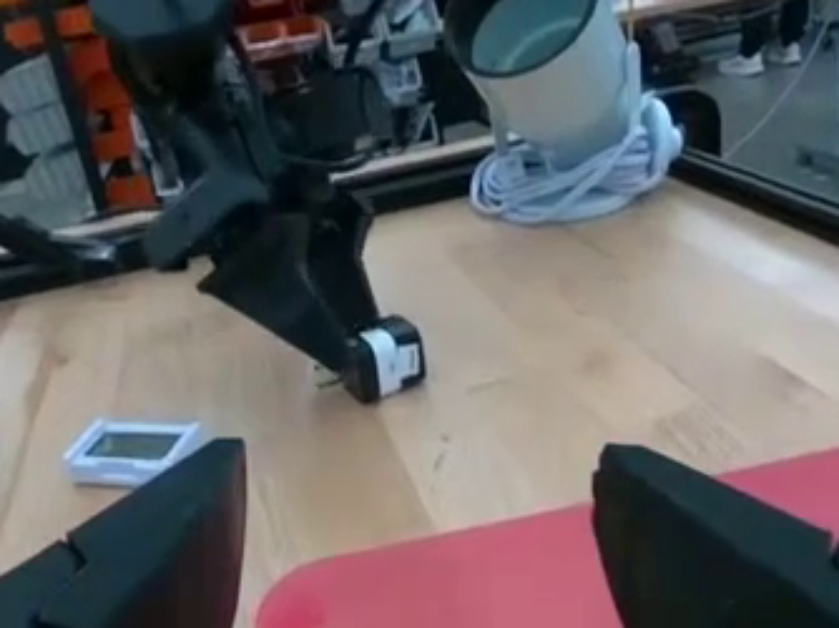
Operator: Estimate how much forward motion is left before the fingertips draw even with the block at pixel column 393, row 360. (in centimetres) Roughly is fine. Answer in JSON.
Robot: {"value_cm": 29}
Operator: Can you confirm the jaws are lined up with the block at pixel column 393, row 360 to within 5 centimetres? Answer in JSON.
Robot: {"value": false}
